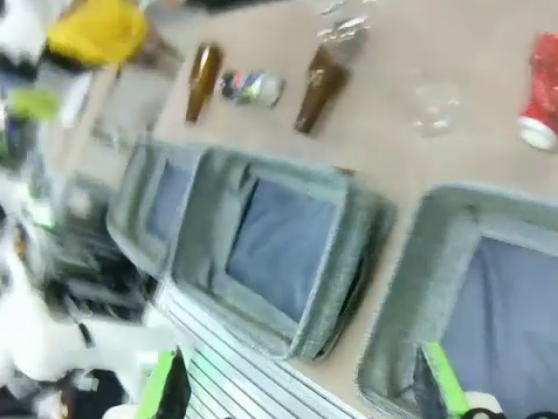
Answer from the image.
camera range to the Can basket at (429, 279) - 415 mm
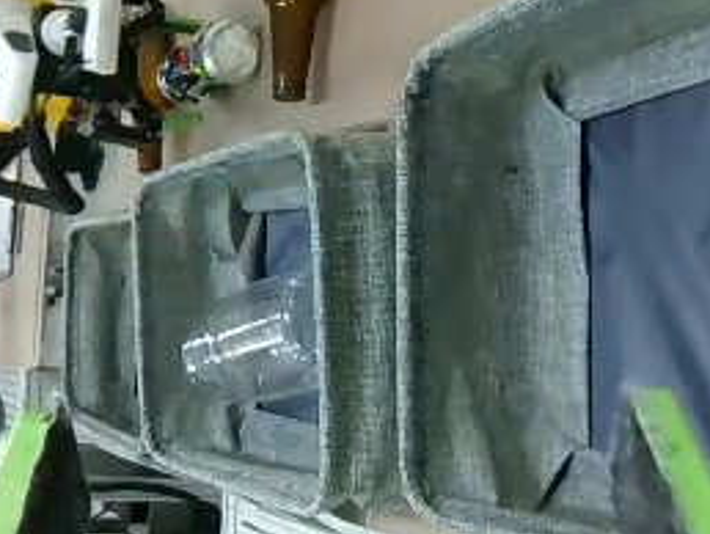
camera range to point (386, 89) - 664 mm
